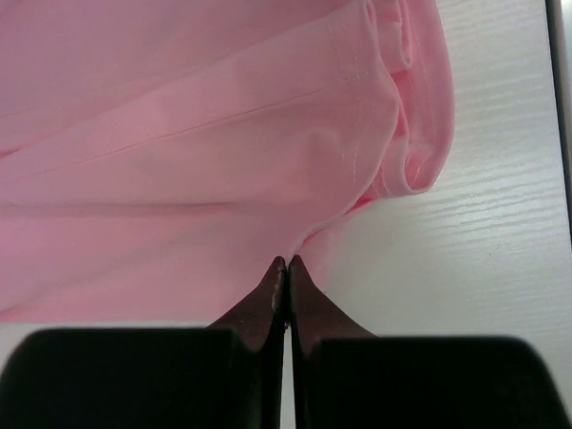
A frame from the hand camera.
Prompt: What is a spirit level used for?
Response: A spirit level is used to check whether a surface is perfectly horizontal or vertical.

Prompt: Please report the distance between the lens and the spot at column 28, row 287. Roughly is fine.
Response: 249 millimetres.

Prompt: the depth at the spot at column 286, row 25? Roughly is fine.
Response: 175 millimetres.

Prompt: Camera-to-spot at column 442, row 283 range? Roughly is fine.
Response: 191 millimetres.

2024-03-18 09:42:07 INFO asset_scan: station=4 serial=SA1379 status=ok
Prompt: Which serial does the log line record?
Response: The log line records the serial SA1379.

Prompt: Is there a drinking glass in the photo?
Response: No, there is no drinking glass in view.

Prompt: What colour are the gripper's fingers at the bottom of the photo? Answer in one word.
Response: Black

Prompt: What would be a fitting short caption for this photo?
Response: Gripper reaching for folded fabric

Prompt: Camera distance of the pink cloth seen at column 219, row 131? Roughly is fine.
Response: 192 millimetres.

